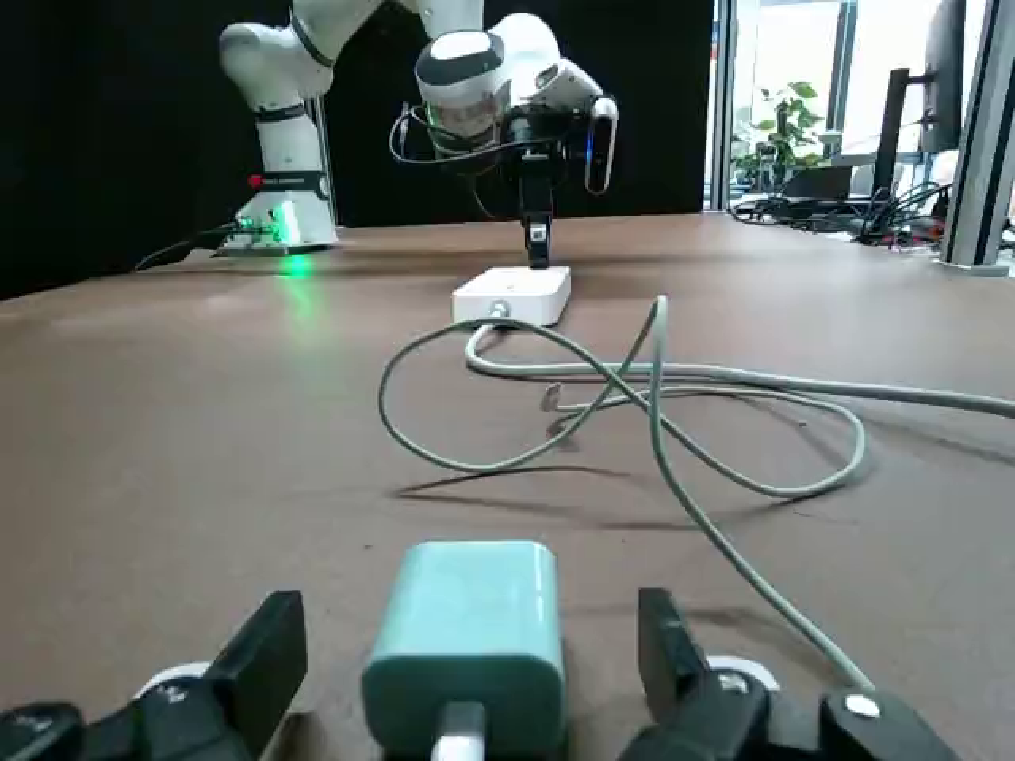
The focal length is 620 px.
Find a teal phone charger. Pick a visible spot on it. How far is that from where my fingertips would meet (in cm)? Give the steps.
Where the fingertips would meet: at (475, 598), depth ≈ 15.6 cm
Teal phone charger: at (467, 638), depth ≈ 13.0 cm
Ahead = object depth − fingertip depth = 13.0 − 15.6 = -2.6 cm
Right of the fingertips ≈ -0.1 cm
Down from the fingertips ≈ 0.0 cm
Distance = √(ahead² + right² + down²) = √((-2.6)² + (-0.1)² + 0.0²) = 2.6 cm
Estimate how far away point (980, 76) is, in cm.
61.1
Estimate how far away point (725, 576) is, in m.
0.188
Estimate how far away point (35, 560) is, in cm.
21.1
